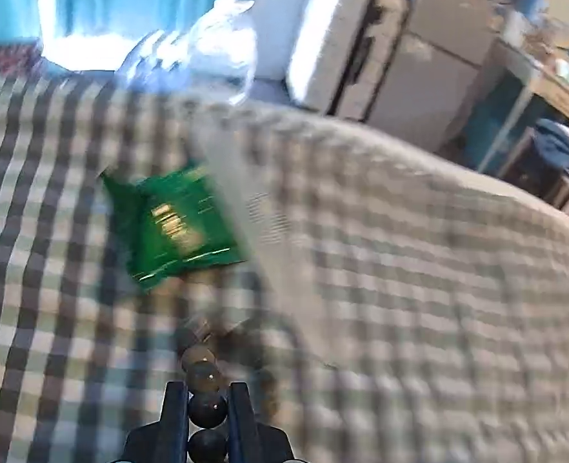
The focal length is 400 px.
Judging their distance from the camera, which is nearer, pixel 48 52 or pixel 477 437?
pixel 477 437

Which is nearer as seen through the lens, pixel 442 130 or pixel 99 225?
pixel 99 225

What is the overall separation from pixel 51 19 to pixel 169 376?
189.0 cm

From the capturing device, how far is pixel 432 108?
1.55m

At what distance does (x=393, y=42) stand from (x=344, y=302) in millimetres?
1410

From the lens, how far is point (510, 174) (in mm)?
1677

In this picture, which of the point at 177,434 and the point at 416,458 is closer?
the point at 177,434

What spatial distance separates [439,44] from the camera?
134.2cm

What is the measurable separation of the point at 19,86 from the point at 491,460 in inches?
15.01

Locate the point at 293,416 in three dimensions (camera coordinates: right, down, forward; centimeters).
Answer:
(0.6, 8.1, 16.4)

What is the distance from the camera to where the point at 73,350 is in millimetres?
150

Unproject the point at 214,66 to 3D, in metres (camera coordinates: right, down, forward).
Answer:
(-0.206, -0.550, 1.225)

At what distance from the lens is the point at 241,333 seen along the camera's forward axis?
7.14 inches

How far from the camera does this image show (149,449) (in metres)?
0.08

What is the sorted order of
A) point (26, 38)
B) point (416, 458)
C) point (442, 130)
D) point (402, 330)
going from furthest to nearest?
1. point (442, 130)
2. point (26, 38)
3. point (402, 330)
4. point (416, 458)

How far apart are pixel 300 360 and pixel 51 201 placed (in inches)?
6.10

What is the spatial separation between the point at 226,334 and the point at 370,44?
4.654 ft

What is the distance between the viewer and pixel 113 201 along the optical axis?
7.73 inches

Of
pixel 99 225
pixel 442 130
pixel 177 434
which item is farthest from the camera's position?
pixel 442 130

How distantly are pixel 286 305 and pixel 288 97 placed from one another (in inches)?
63.15

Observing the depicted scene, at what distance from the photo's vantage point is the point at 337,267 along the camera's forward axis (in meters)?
0.23

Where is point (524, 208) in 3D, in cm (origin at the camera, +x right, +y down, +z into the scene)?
(20.6, -2.8, 29.5)

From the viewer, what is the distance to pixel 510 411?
7.99 inches
